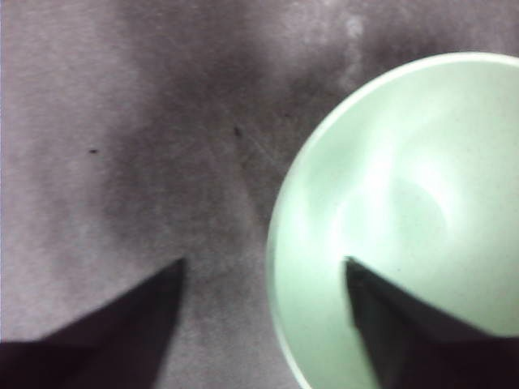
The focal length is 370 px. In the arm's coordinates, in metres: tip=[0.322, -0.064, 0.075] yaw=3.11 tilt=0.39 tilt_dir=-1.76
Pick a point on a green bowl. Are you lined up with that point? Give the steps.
Green bowl: pixel (406, 203)
Spot straight below the gripper: (265, 269)
Error right in the picture ≈ 0.079 m
Error up in the picture ≈ 0.024 m
Picture right, in the arm's axes = (cos(yaw), sin(yaw)) = (cos(3.11), sin(3.11)) = (-1.000, 0.032)
Picture up, in the arm's axes = (-sin(yaw), cos(yaw)) = (-0.032, -1.000)
Move = error right * picture right + error up * picture up = 0.079 * (-1.000, 0.032) + 0.024 * (-0.032, -1.000) = (-0.080, -0.021) m
Goal = tip + move = (0.322, -0.064) + (-0.080, -0.021) = (0.242, -0.085) m
Length of the move = sqrt((-0.080)^2 + (-0.021)^2) = 0.083 m
Lined up (within 0.02 m)? 0.083 >= 0.02, so no
